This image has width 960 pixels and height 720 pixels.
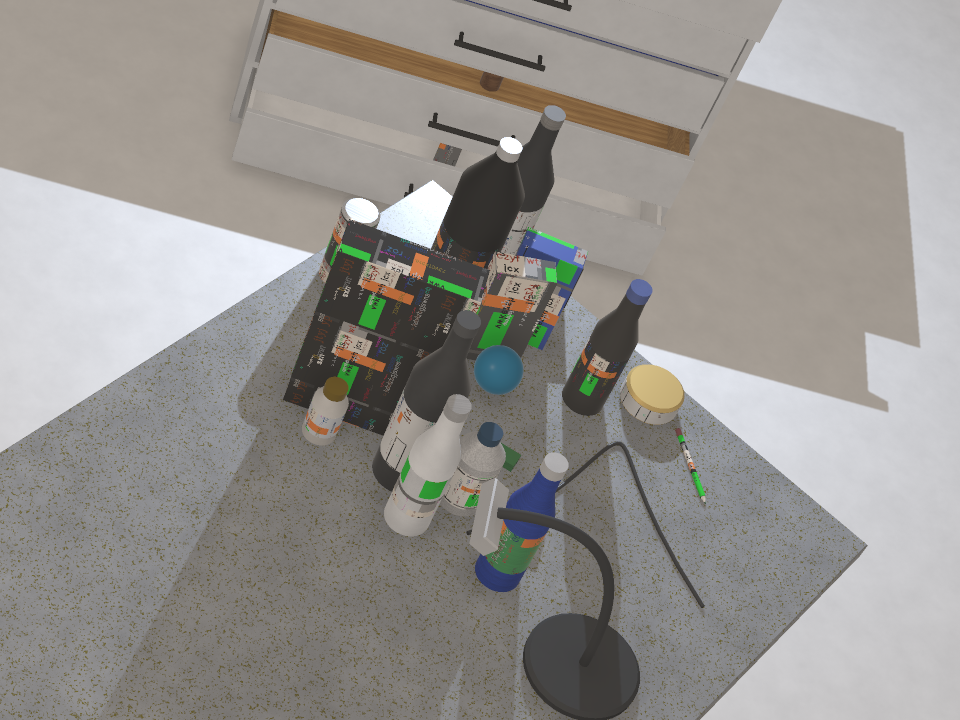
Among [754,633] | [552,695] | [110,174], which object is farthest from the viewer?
[110,174]

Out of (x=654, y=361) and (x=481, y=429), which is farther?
(x=654, y=361)

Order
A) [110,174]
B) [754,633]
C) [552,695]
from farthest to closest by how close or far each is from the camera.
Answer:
[110,174] > [754,633] > [552,695]

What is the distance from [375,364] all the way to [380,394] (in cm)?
5.4

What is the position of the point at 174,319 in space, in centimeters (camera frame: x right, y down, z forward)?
(-52.0, -6.9, 365.0)

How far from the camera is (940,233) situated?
4422mm

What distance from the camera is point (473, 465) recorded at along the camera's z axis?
2.665 metres

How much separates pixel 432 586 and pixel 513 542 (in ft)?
0.410

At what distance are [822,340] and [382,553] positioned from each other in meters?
1.663

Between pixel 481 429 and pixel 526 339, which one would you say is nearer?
pixel 481 429

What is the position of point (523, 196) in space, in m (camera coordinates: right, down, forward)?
(0.057, -0.213, 2.801)

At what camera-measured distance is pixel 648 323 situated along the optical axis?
3991mm

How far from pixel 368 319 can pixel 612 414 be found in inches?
17.75

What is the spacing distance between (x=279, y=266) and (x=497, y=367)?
3.441ft

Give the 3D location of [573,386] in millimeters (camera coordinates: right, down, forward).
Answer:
(126, 36, 2891)

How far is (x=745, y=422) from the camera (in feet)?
12.800

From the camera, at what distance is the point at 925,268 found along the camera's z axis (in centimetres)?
433.5

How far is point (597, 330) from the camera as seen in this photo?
9.260ft

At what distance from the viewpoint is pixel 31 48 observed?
13.018 ft

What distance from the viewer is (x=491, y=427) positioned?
2661 millimetres

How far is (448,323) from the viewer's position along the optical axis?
2614mm

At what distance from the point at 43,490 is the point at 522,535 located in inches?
22.71
